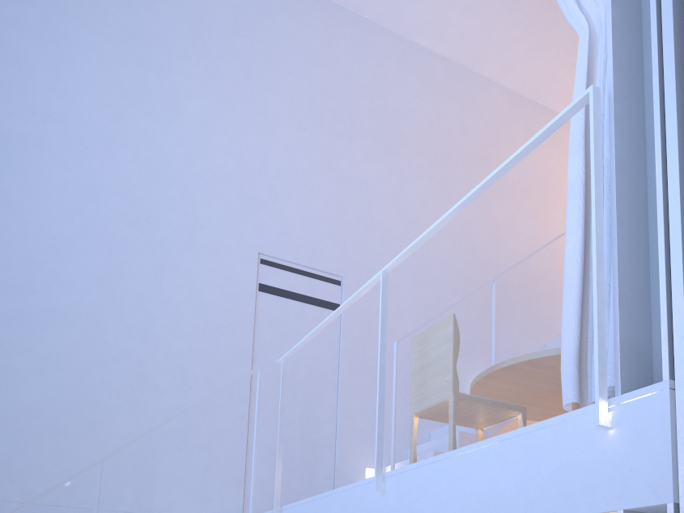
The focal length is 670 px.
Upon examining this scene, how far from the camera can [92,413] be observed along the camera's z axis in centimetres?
227

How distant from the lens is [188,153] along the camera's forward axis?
288 cm

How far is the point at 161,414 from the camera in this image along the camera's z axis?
2368 millimetres

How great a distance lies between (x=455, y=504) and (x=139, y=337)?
62.7 inches

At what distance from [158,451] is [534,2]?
2562 mm

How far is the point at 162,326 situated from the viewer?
2.52 m

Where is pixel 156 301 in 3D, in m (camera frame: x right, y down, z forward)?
(-0.68, 0.16, 2.56)

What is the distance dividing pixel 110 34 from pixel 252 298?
41.9 inches

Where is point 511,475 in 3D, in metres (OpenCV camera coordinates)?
(0.29, 0.35, 1.08)

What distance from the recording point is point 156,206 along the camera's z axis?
2.72 m

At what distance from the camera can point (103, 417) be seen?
2.28 metres

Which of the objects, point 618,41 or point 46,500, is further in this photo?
point 46,500

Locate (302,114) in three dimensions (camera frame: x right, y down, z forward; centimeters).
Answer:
(-16, -55, 322)

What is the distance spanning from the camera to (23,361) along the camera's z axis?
226 cm

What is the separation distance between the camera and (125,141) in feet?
9.13

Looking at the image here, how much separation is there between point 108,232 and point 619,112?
6.28 feet

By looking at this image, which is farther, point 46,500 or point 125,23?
point 125,23

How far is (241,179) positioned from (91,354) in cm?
96

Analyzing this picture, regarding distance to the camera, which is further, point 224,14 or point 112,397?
point 224,14

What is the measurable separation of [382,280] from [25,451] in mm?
1330

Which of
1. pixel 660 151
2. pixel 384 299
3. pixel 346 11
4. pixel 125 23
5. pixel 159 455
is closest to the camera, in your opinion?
pixel 660 151

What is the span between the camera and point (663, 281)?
0.94 m

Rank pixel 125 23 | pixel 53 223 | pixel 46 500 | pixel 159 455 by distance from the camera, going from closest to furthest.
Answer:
pixel 46 500
pixel 159 455
pixel 53 223
pixel 125 23
